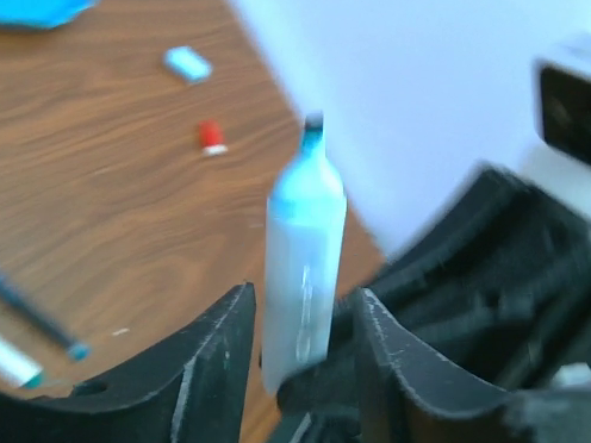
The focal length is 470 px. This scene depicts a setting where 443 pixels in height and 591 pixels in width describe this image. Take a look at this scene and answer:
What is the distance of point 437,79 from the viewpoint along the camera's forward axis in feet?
2.159

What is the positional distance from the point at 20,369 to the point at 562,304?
1.017ft

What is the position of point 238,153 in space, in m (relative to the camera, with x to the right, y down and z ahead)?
(-0.067, -0.082, 0.564)

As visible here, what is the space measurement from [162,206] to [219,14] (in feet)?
1.132

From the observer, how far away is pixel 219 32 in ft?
2.087

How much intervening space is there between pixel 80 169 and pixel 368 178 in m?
0.475

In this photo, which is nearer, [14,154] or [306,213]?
[306,213]

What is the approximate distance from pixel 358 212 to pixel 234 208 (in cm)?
27.4

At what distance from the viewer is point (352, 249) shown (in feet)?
2.212

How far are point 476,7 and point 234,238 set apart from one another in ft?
1.456

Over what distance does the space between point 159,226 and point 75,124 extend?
11.2 cm

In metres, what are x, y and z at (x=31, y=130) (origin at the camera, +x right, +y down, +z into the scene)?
(-0.208, -0.072, 0.379)

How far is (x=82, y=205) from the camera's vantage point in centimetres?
38.7

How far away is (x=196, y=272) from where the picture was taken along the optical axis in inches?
17.55

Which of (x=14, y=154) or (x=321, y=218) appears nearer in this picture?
(x=321, y=218)

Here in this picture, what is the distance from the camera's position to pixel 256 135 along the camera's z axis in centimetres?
60.8

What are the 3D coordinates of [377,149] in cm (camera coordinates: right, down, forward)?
(13.2, -11.6, 74.0)

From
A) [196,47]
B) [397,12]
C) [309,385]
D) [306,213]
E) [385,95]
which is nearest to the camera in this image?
[306,213]

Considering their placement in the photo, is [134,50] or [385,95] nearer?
[134,50]

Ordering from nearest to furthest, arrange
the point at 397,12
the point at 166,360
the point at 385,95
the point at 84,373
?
the point at 166,360, the point at 84,373, the point at 397,12, the point at 385,95

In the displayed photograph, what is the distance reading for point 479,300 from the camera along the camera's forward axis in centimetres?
16.3

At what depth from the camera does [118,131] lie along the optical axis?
0.442m

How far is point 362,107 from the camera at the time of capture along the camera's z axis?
2.382 feet
